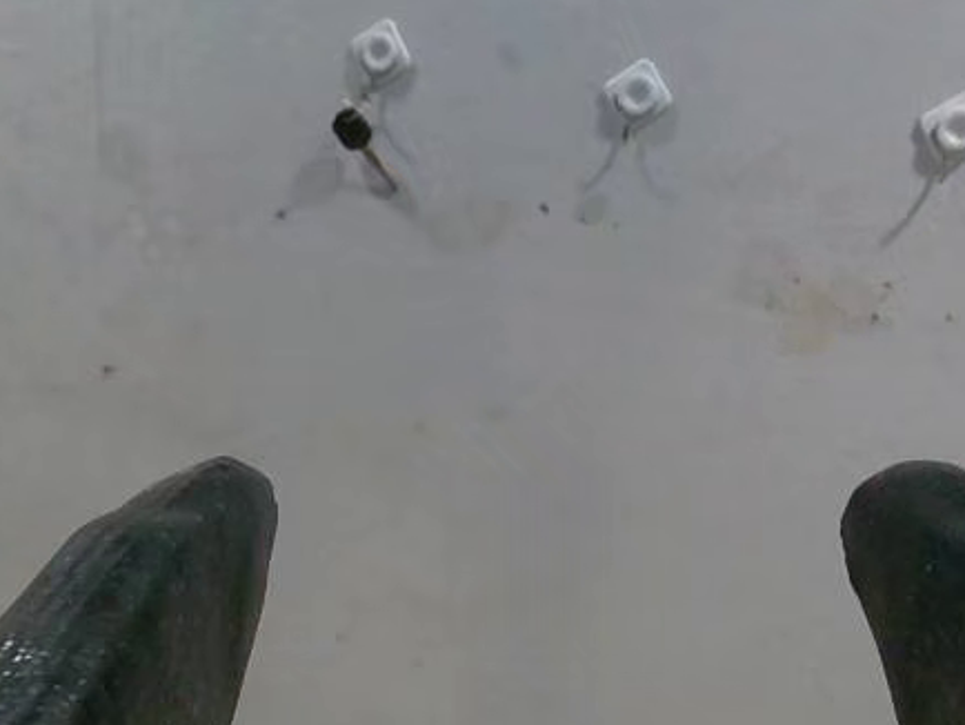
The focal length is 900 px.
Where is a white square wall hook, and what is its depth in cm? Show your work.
Position in the image: (381, 54)
Opposite edges: (367, 26), (394, 80)
Size in pixels = √((394 − 367)² + (80 − 26)²) = 60 px
True size ≈ 4.7 cm
Depth = focal length × true size ÷ size in pixels = 900 × 4.7 ÷ 60 = 70.5 cm
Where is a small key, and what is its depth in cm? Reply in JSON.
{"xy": [352, 130], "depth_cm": 75.0}
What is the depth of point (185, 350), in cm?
87.0
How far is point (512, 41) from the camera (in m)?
0.708
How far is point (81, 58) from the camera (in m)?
0.815
